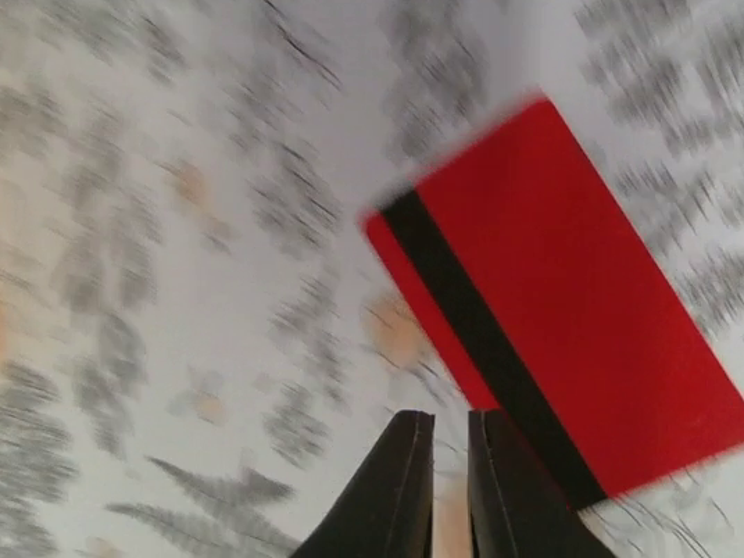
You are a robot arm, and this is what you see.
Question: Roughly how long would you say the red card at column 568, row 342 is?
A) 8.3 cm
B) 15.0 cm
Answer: A) 8.3 cm

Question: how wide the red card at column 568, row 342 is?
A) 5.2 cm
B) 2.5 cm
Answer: A) 5.2 cm

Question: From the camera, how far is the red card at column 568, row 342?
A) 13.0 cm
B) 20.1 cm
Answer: A) 13.0 cm

